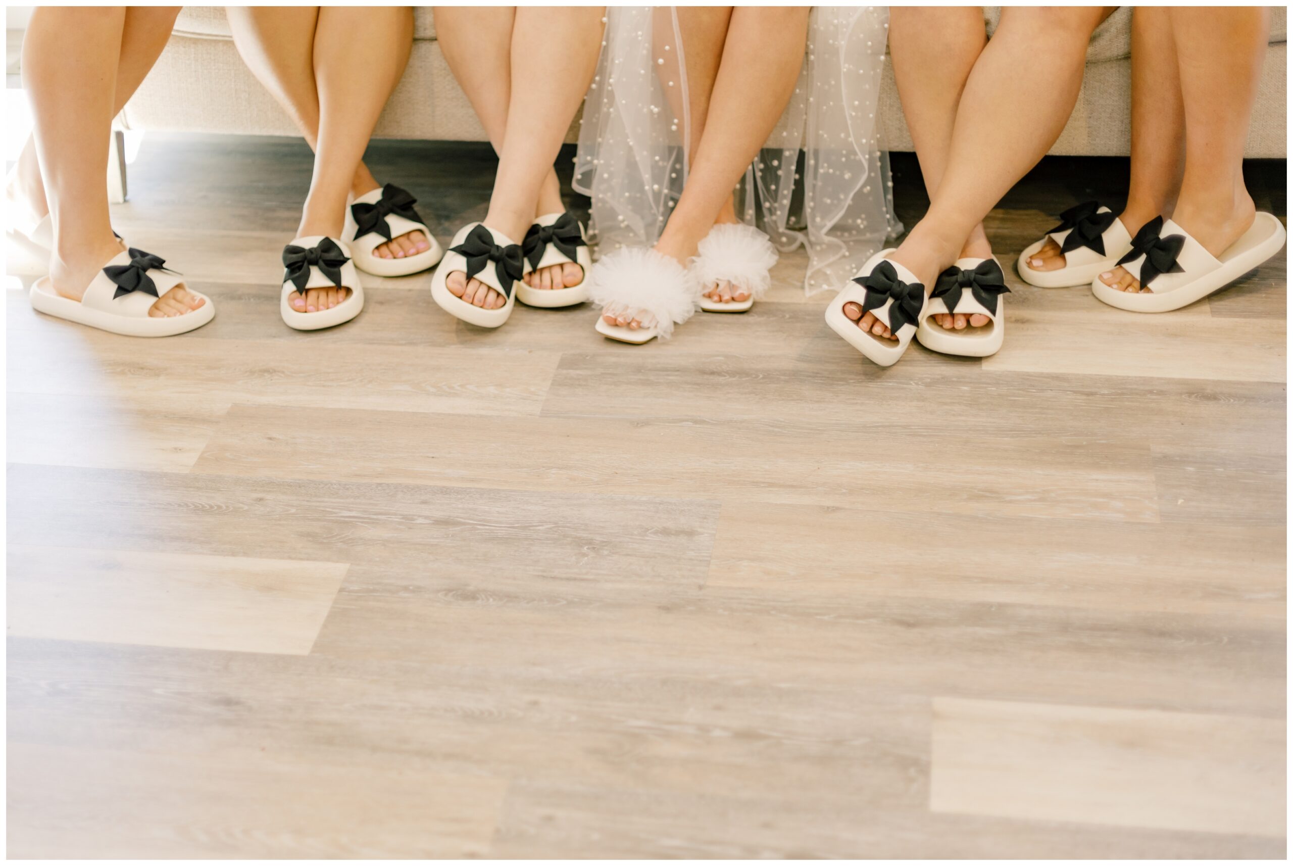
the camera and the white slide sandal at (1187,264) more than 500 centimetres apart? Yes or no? No
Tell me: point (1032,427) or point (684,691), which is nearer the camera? Point (684,691)
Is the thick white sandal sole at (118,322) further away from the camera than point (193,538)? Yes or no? Yes
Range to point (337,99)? Roughly 237 centimetres
